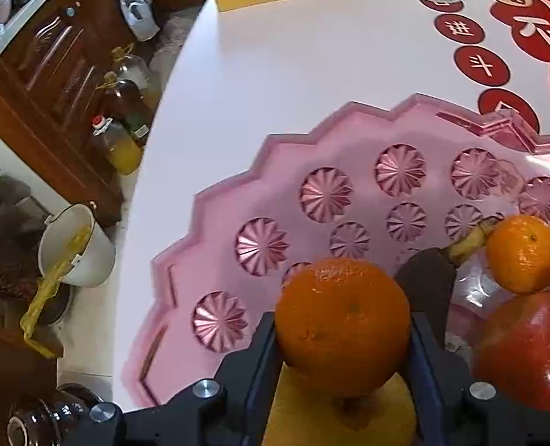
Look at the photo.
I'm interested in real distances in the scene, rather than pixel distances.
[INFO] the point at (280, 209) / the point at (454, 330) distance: 12 cm
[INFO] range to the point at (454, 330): 17 cm
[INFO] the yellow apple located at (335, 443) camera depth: 11 cm
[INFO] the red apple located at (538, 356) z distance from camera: 10 cm
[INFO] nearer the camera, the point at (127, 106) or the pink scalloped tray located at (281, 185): The pink scalloped tray located at (281, 185)
